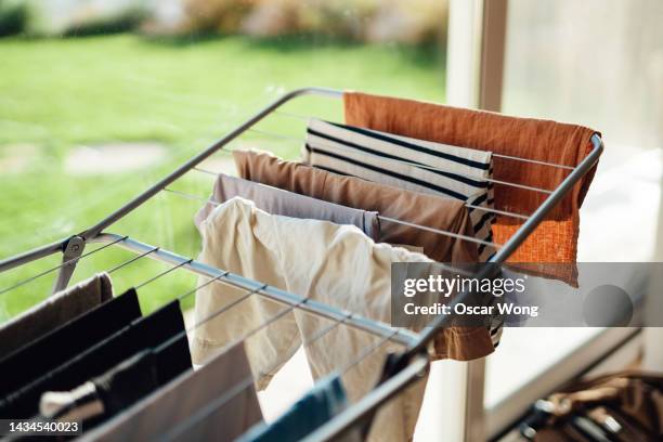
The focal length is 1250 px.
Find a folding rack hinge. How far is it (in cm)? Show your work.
Position in the image: (68, 261)
Opposite edges: (54, 293), (79, 236)
Apparent span = √((79 - 54)² + (293 - 236)²) = 62 px
Real span ≈ 10.5 cm
Depth = focal length · real span / apparent span = 1250 · 10.5 / 62 = 211.7 cm
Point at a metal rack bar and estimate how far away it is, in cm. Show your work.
Position in the image: (257, 285)
Opposite edges: (98, 236), (413, 340)
Apparent span = √((413 - 98)² + (340 - 236)²) = 332 px
Real span ≈ 52.7 cm
Depth = focal length · real span / apparent span = 1250 · 52.7 / 332 = 198.4 cm
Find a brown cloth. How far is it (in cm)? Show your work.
Position in the image: (508, 170)
Opposite edges: (348, 92), (577, 218)
Apparent span = √((577 - 348)² + (218 - 92)²) = 261 px
Real span ≈ 46.7 cm
Depth = focal length · real span / apparent span = 1250 · 46.7 / 261 = 223.7 cm
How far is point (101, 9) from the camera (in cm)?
237.4
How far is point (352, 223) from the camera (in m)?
2.104
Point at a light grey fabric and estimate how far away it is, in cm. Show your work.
Position in the image: (288, 204)
Opposite edges: (215, 191), (377, 221)
Apparent span = √((377 - 215)² + (221 - 191)²) = 165 px
Real span ≈ 28.8 cm
Depth = focal length · real span / apparent span = 1250 · 28.8 / 165 = 218.2 cm
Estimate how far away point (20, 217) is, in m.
2.334
